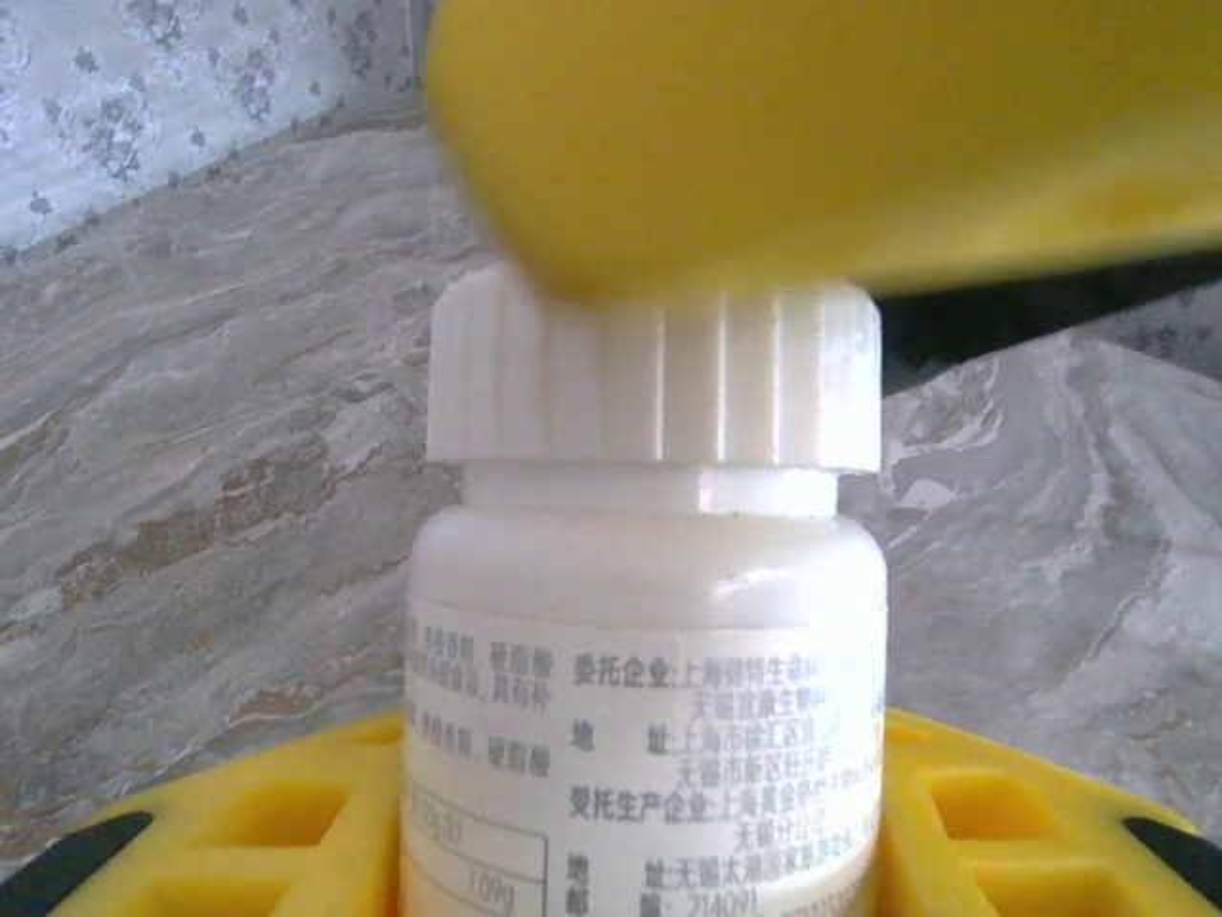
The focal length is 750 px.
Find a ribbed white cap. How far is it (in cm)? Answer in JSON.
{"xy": [766, 383], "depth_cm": 5.9}
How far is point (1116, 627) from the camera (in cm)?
35.2
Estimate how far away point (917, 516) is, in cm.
38.3
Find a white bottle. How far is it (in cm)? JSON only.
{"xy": [646, 619], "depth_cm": 5.4}
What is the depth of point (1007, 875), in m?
0.058
